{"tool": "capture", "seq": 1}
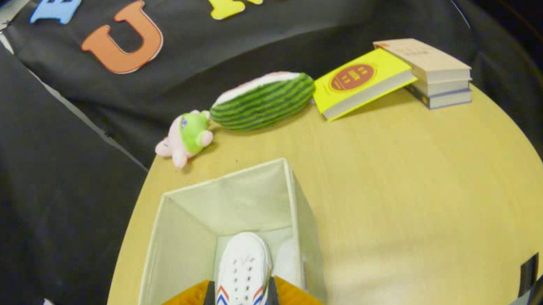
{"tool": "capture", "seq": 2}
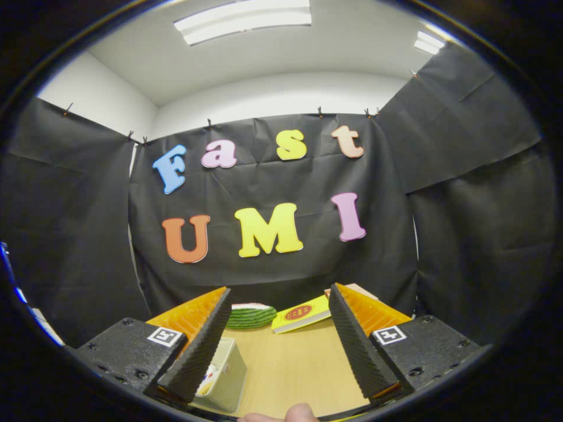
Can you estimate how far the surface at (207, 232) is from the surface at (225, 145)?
About 61.6 cm, straight-line.
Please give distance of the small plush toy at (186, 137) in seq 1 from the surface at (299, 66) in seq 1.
About 46.3 cm.
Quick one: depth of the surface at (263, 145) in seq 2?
Close to 108.0 cm.
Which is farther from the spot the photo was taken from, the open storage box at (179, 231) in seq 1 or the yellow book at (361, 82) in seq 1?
The yellow book.
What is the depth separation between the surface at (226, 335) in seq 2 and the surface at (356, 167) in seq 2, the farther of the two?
That's about 41.8 cm.
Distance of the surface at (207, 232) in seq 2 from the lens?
About 97.0 cm.
